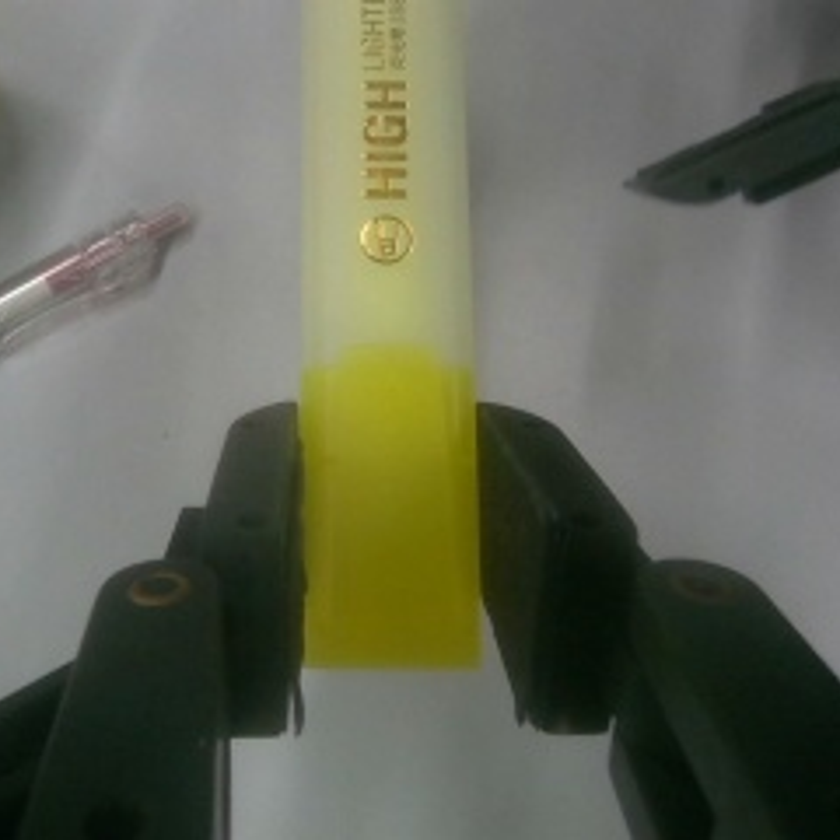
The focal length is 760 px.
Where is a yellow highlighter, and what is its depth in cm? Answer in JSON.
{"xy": [390, 379], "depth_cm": 8.7}
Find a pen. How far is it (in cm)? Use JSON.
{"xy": [99, 267], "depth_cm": 19.0}
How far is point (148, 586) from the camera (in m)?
0.07
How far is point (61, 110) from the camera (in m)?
0.20
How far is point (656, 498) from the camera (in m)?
0.18
